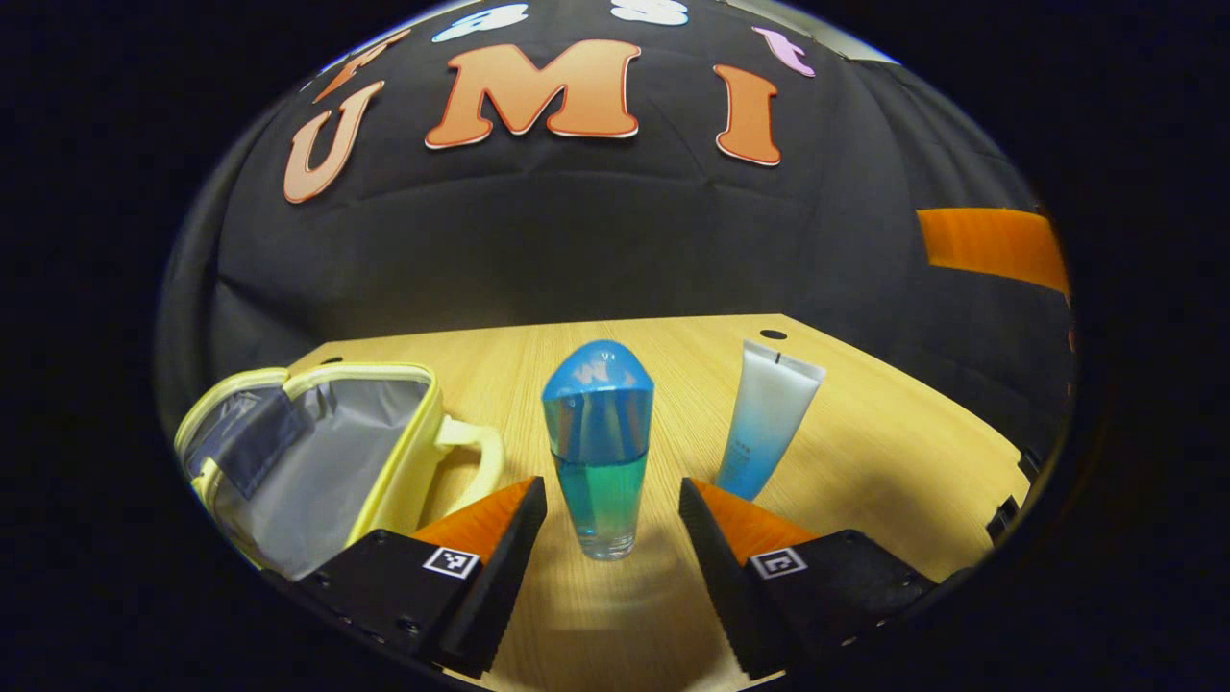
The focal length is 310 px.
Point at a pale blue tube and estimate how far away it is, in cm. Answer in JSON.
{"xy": [765, 419], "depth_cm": 14.7}
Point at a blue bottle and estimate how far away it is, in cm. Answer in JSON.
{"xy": [598, 432], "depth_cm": 9.5}
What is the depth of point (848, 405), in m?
0.302
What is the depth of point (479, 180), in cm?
42.5
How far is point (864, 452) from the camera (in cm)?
21.9
